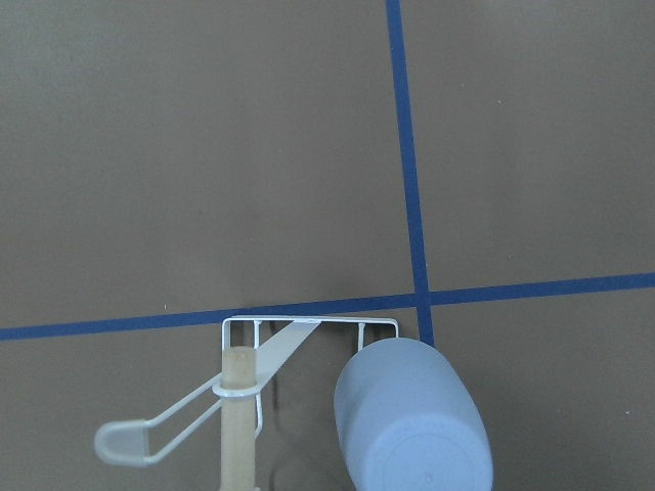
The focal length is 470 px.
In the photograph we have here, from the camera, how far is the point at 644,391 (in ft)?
1.07

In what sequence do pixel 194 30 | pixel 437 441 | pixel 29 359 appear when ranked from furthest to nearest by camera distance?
1. pixel 29 359
2. pixel 194 30
3. pixel 437 441

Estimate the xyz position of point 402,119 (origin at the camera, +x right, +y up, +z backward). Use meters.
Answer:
(0.056, 0.095, -0.351)

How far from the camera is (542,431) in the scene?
338mm

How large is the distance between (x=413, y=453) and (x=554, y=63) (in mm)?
282

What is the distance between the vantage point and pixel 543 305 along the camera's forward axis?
33.7 cm

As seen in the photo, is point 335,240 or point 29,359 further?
point 29,359

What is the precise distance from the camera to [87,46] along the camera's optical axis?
0.39m

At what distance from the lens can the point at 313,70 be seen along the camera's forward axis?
0.36 metres

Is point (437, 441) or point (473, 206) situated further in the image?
point (473, 206)

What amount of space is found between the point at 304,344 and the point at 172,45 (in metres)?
0.26

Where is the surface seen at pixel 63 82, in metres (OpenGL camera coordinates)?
(-0.220, 0.138, -0.395)

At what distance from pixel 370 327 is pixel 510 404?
0.11 meters

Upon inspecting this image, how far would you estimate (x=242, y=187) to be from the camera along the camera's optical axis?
0.37 m

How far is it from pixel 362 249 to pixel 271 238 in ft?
0.23

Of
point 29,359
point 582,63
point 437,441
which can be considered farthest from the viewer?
point 29,359

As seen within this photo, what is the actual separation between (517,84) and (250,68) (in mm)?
199

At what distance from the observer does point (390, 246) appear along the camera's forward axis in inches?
13.93

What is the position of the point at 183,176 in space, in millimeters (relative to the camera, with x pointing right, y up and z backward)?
(-115, 57, -379)

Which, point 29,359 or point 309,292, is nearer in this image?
point 309,292

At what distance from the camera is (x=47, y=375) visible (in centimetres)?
40.0

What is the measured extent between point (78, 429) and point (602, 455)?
40.6 centimetres

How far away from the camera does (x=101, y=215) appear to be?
0.39 m
